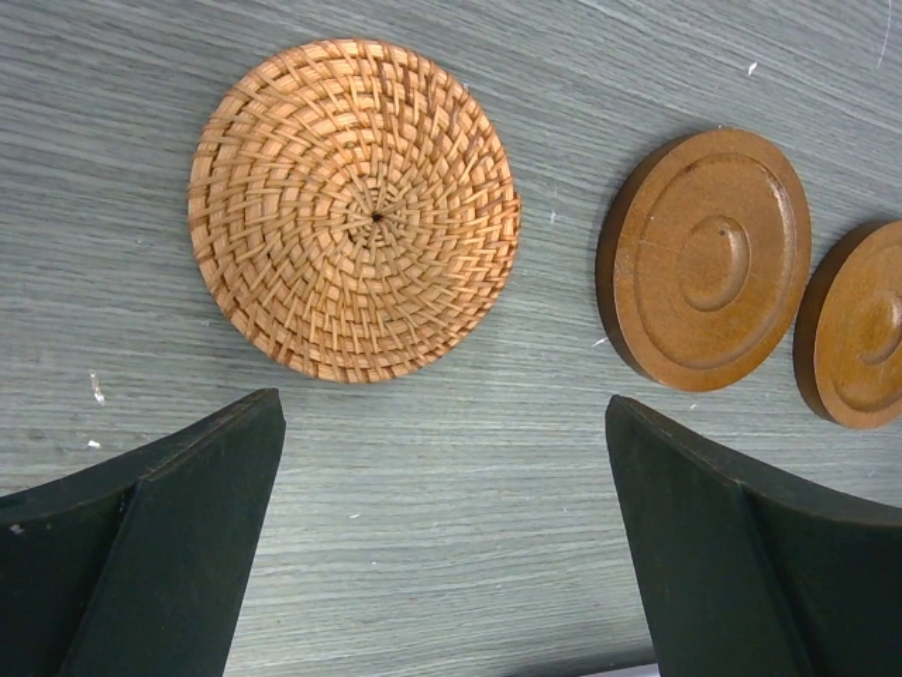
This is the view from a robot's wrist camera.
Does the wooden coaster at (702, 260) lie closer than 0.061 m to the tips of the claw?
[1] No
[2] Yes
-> 1
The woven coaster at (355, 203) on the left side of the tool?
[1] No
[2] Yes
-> 2
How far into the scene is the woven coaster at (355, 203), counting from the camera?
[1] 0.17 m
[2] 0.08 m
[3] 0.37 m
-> 1
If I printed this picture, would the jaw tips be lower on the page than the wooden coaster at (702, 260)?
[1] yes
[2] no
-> 1
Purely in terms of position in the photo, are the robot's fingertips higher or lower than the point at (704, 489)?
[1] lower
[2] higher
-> 2
